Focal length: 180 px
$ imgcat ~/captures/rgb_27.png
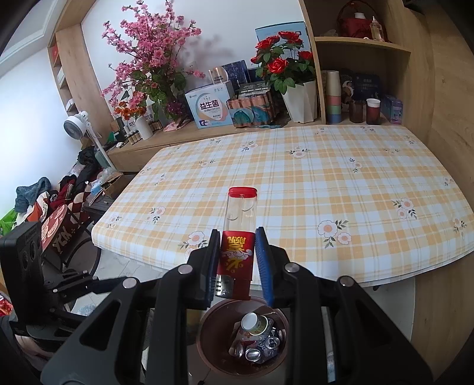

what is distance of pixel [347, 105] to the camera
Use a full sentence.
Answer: Pixel [347, 105] has a depth from the camera of 72.3 centimeters.
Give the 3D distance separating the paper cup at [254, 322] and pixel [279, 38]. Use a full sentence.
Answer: The direct distance between the paper cup at [254, 322] and pixel [279, 38] works out to 110.6 centimeters.
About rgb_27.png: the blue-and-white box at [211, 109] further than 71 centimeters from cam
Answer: yes
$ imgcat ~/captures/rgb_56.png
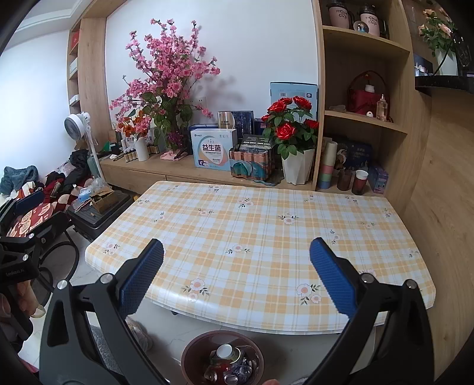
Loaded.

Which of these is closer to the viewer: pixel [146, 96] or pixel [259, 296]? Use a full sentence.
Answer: Comparing how far pixel [146, 96] and pixel [259, 296] are from the camera, the nearer is pixel [259, 296].
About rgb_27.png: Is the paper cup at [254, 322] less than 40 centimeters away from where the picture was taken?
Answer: no
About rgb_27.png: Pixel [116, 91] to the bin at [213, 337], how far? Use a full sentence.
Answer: The segment joining pixel [116, 91] and the bin at [213, 337] has a length of 137.4 centimeters.
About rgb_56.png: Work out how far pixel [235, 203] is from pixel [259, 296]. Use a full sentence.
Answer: The distance separating pixel [235, 203] and pixel [259, 296] is roughly 40.0 centimeters.
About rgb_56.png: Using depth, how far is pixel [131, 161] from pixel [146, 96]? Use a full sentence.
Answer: The estimated distance from pixel [146, 96] to pixel [131, 161] is 63.0 centimeters.
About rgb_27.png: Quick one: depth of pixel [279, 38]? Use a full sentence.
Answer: Pixel [279, 38] has a depth from the camera of 56.7 centimeters.
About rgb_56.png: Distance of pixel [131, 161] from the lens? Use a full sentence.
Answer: The z-distance from the camera to pixel [131, 161] is 139.8 centimeters.
